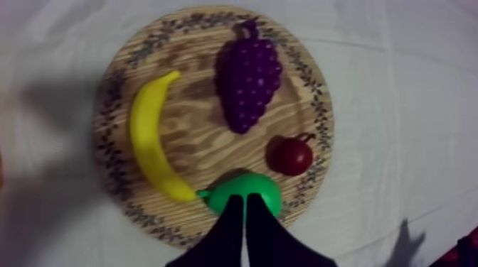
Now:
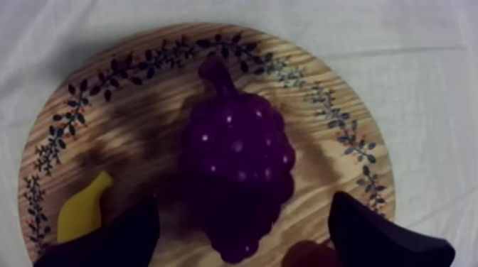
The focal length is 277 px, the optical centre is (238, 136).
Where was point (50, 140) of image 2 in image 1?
[142, 47]
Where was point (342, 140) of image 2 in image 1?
[303, 78]
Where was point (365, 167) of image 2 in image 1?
[315, 96]
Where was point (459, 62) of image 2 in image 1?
[380, 57]
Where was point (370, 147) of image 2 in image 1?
[318, 85]
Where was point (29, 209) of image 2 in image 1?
[108, 90]
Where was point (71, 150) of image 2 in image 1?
[155, 55]
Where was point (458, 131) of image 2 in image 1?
[378, 96]
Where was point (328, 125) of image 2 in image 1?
[296, 69]
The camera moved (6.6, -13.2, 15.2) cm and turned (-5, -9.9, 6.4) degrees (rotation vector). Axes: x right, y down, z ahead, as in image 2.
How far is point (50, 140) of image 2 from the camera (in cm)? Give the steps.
Match in image 1: (142, 47)
Lens distortion: too large to triangulate
Estimated depth ≈ 17.5 cm
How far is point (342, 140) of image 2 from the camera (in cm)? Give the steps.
Match in image 1: (303, 78)
Lens distortion: too large to triangulate
Estimated depth ≈ 20.3 cm
